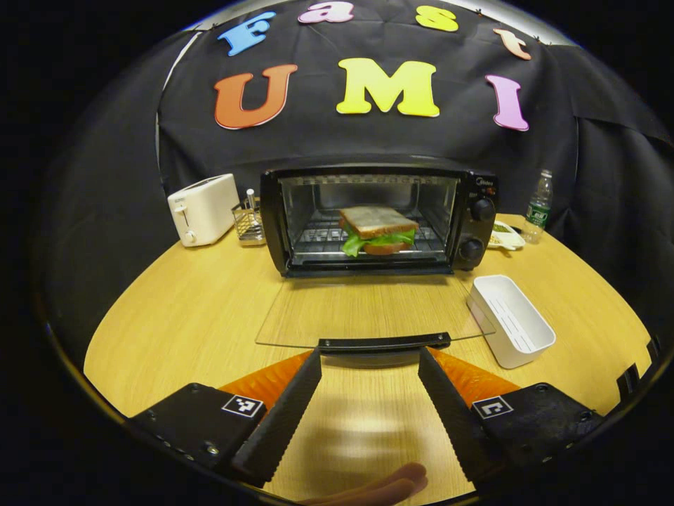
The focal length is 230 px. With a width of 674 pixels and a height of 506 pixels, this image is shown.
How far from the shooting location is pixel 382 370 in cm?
21.1

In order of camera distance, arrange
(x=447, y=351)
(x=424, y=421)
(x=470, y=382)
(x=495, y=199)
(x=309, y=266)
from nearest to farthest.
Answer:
(x=470, y=382), (x=424, y=421), (x=447, y=351), (x=495, y=199), (x=309, y=266)

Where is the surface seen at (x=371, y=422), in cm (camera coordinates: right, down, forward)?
(2.3, 18.2, 15.3)

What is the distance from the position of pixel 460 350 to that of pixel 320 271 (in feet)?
0.799

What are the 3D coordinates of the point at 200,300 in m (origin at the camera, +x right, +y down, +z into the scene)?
(-0.246, 0.090, 0.336)

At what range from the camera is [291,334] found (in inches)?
10.72

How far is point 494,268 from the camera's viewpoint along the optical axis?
35.2 centimetres

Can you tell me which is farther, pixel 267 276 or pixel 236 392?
pixel 267 276

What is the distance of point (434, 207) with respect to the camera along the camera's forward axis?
0.374 m

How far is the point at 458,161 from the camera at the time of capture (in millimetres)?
616

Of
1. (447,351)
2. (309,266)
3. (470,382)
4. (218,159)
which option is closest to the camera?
(470,382)

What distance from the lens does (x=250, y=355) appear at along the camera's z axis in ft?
0.791

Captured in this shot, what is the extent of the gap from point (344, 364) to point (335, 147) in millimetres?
669

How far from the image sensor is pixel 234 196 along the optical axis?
0.603 m

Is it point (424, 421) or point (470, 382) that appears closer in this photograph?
point (470, 382)

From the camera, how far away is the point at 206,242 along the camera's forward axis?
49.5 centimetres

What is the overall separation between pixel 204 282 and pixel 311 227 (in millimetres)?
250

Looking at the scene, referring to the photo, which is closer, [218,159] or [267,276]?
[267,276]

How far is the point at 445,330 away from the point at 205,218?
55.1cm

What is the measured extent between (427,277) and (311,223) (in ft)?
0.860

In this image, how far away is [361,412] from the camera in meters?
0.164

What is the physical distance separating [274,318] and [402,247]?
0.230 metres

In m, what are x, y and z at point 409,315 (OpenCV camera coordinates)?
(0.097, 0.097, 0.283)
